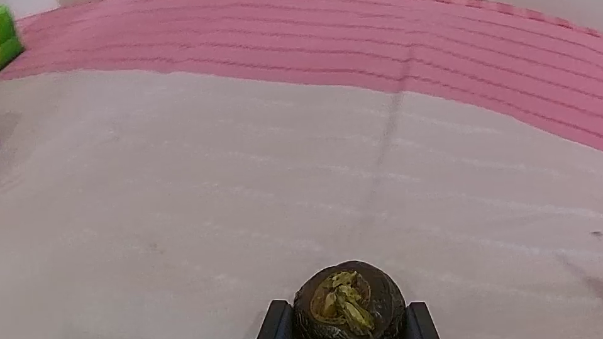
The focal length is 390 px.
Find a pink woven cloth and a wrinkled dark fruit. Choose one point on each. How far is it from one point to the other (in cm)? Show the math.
Pink woven cloth: at (597, 90), depth ~ 20.8 cm
Wrinkled dark fruit: at (349, 309), depth ~ 10.8 cm
Gap across the image ~ 19.7 cm
Depth gap = 20.8 - 10.8 = 10.0 cm
Total distance = sqrt(gap across the image**2 + depth gap**2) = sqrt(19.7**2 + 10.0**2) = 22.1 cm
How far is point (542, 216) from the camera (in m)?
0.155
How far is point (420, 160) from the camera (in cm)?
17.2
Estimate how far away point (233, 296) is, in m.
0.136
